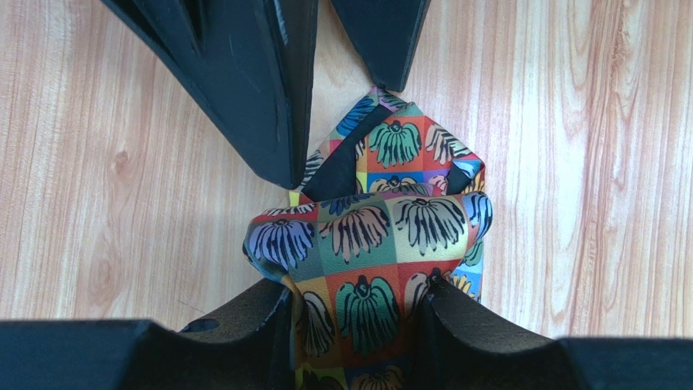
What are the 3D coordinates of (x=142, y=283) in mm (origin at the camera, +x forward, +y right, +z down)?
(160, -83, 36)

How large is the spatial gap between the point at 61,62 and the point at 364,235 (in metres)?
0.153

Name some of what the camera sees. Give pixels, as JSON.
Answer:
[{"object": "multicoloured floral tie", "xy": [366, 246]}]

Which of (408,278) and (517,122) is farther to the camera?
(517,122)

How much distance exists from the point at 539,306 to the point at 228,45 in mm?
150

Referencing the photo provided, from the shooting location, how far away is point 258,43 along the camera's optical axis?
78mm

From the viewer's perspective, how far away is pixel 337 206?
4.25 inches

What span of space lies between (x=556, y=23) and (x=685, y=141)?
0.243 feet

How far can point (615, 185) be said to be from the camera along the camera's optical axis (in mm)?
158

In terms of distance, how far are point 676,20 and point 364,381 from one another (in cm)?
19.2

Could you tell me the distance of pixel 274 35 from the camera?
0.076m

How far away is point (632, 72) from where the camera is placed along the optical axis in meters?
0.160

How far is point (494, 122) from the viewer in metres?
0.160

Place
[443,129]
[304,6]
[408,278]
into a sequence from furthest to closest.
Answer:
[443,129]
[408,278]
[304,6]

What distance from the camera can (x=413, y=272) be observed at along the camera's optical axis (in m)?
0.098

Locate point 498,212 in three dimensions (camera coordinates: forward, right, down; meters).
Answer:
(0.158, 0.063, 0.007)

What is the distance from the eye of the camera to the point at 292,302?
0.096m

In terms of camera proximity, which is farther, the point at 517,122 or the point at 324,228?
the point at 517,122
